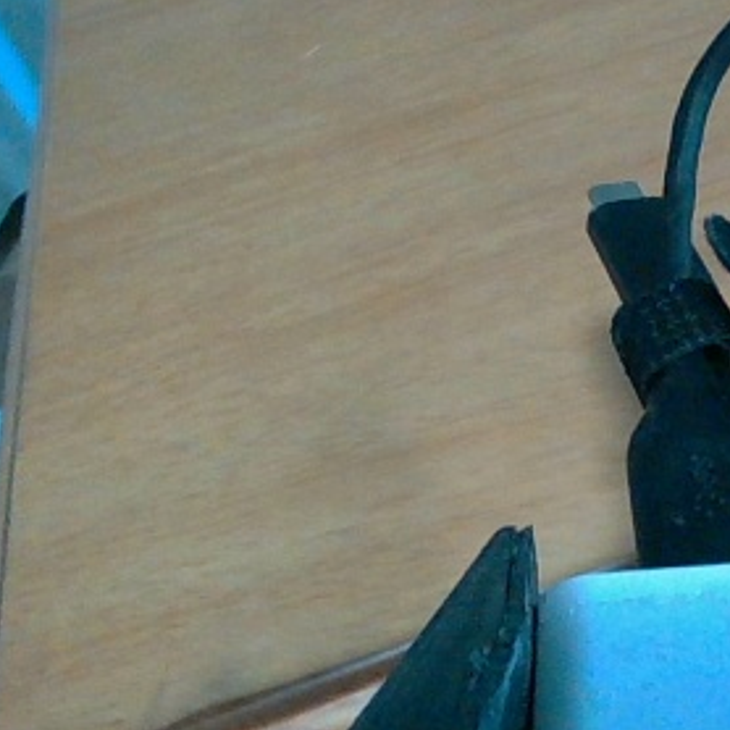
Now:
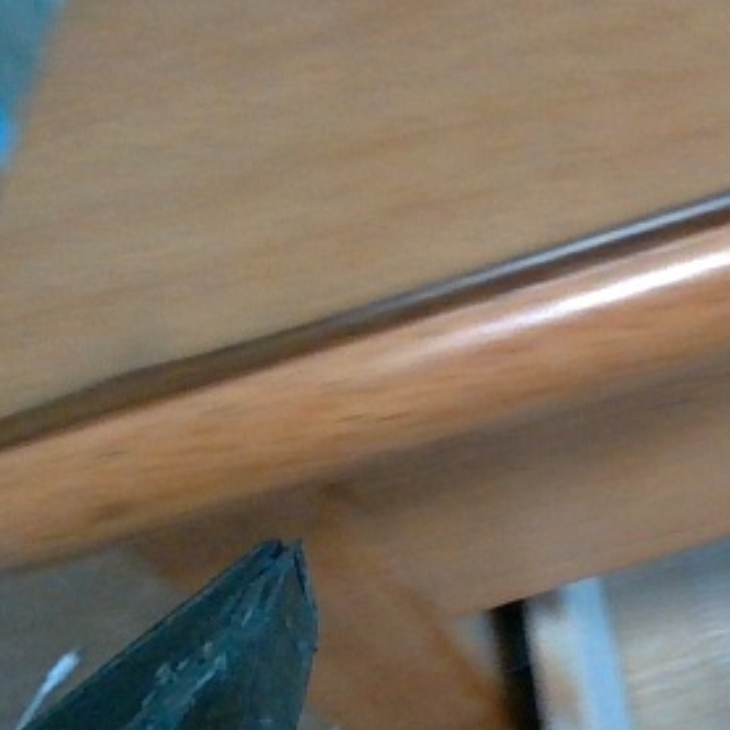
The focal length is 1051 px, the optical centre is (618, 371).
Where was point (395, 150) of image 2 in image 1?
[436, 454]
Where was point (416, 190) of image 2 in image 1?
[466, 498]
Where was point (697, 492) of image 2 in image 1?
hidden
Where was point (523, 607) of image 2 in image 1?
out of view
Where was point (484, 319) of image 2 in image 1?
hidden
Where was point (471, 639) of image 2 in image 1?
out of view
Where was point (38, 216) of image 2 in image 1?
[73, 523]
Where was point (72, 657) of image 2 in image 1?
out of view
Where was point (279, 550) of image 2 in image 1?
on the gripper
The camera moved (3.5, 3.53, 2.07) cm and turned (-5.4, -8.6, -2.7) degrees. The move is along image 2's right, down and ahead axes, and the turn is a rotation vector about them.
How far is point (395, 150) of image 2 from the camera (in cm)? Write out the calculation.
Same point in image 1: (436, 454)
Lens distortion: small
With the camera's turn undone = (436, 454) rotated by (5.4, 8.6, 2.7) degrees = (595, 349)
Parallax in x = 595 - 395 = 200 px
Pixels from centre = 595 - 618 = -23 px
Depth = (focal length * move right - pixels from centre * move ahead) / parallax = (1051 * 3.5 - (-23) * 2.07) / 200 = (3678.5 - (-47.61)) / 200 = 3726.11 / 200 = 18.6 cm
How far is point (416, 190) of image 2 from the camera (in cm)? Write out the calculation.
Same point in image 1: (466, 498)
Lens distortion: small
With the camera's turn undone = (466, 498) rotated by (5.4, 8.6, 2.7) degrees = (622, 394)
Parallax in x = 622 - 416 = 206 px
Pixels from centre = 622 - 618 = 4 px
Depth = (focal length * move right - pixels from centre * move ahead) / parallax = (1051 * 3.5 - 4 * 2.07) / 206 = (3678.5 - 8.28) / 206 = 3670.22 / 206 = 17.8 cm
